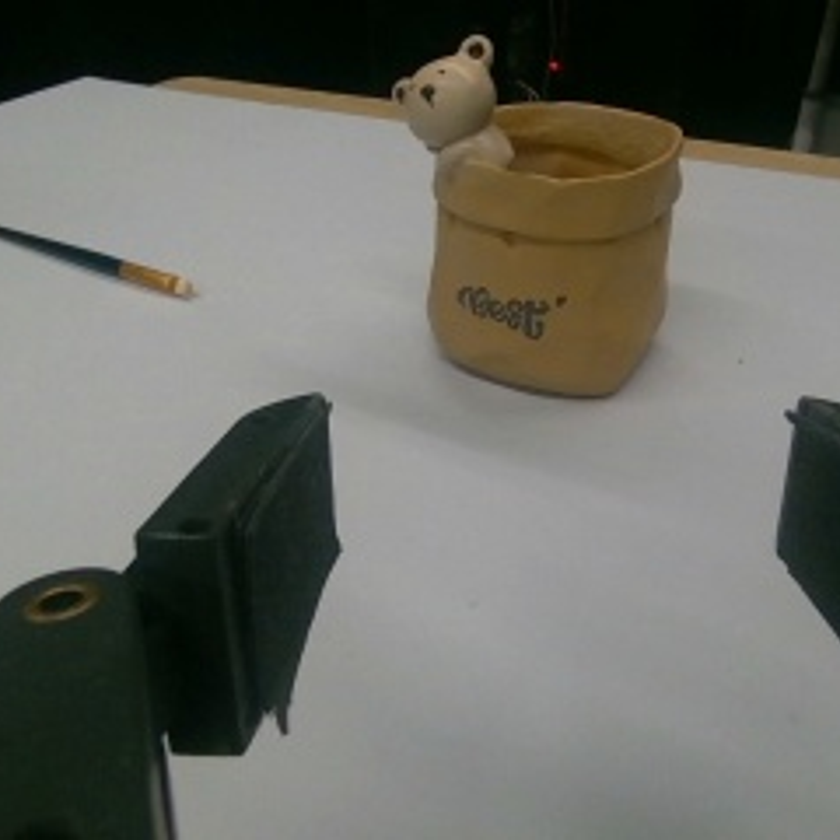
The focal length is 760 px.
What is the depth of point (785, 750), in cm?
16.1
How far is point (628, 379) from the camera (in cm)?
26.6
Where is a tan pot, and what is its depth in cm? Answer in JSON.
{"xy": [547, 292], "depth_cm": 23.1}
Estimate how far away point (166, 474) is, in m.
0.238
